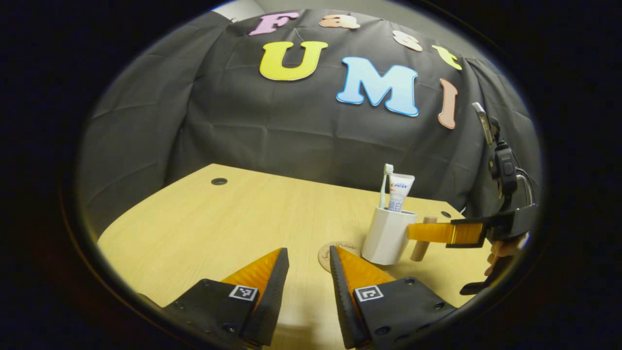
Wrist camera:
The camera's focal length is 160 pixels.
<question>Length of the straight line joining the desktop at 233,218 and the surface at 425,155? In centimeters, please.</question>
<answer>The actual distance between the desktop at 233,218 and the surface at 425,155 is close to 85.9 cm.</answer>
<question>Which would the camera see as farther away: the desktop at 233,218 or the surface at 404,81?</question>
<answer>Between the desktop at 233,218 and the surface at 404,81, the greater distance from the camera belongs to the surface at 404,81.</answer>
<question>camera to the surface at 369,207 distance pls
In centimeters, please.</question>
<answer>The distance between the lens and the surface at 369,207 is 51.6 cm.</answer>
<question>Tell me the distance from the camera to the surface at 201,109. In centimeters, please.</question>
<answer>The camera sees the surface at 201,109 at a depth of 68.2 cm.</answer>
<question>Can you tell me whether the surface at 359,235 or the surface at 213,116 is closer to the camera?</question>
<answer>Of the surface at 359,235 and the surface at 213,116, the camera is closer to the surface at 359,235.</answer>
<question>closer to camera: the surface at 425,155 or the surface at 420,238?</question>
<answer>For the surface at 425,155 versus the surface at 420,238, closer to the camera is the surface at 420,238.</answer>
